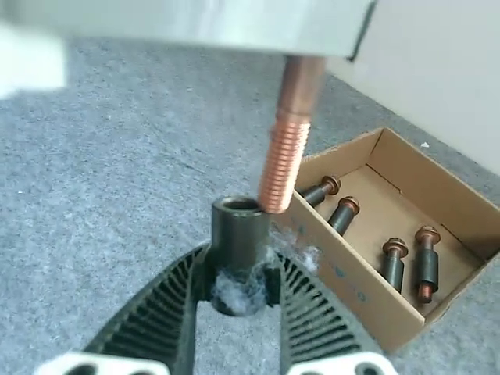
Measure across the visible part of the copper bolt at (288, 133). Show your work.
True size ≈ 1.0 cm
Endpoints: (272, 129), (307, 138)
Size in the image = √((307 - 272)² + (138 - 129)²) = 36 px
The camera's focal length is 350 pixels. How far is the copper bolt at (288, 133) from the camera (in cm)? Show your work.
Distance from the camera = focal length × true size / size in the image = 350 × 1.0 / 36 = 9.7 cm
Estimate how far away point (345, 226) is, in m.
0.31
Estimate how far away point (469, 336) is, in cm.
27.3
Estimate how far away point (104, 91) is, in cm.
42.1
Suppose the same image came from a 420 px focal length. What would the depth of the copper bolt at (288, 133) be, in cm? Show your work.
Distance from the camera = focal length × true size / size in the image = 420 × 1.0 / 36 = 11.7 cm
